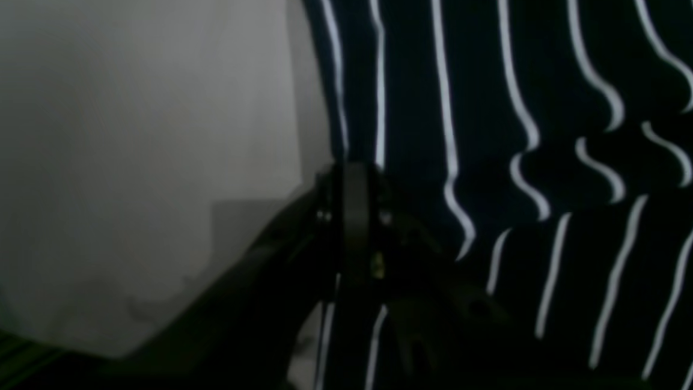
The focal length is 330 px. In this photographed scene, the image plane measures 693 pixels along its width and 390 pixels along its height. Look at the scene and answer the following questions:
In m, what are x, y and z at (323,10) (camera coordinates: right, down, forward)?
(-0.010, -0.083, 0.149)

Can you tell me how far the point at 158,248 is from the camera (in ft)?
0.647

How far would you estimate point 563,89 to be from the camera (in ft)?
0.480

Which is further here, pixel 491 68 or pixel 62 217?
pixel 62 217

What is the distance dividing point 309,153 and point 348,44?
54 millimetres

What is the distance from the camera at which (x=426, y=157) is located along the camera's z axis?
149 millimetres

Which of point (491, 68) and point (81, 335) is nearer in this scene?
point (491, 68)

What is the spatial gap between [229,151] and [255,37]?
0.195ft

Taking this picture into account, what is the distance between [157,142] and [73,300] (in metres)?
0.131

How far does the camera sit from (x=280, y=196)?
17.5 centimetres

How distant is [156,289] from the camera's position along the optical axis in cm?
20.3

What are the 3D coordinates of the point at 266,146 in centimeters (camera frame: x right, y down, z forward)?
(-4.2, -2.5, 17.3)

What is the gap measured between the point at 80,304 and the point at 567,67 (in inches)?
12.39

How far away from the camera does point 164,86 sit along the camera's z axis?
17.9 cm

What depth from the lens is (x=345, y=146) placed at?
0.153 metres

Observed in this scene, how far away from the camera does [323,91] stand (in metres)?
0.160

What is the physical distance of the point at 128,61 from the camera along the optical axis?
181 millimetres

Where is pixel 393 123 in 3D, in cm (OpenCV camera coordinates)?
(2.1, -3.2, 14.8)

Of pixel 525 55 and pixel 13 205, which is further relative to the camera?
pixel 13 205

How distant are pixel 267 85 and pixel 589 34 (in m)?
0.148

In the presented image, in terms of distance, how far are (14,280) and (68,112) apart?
0.438 ft
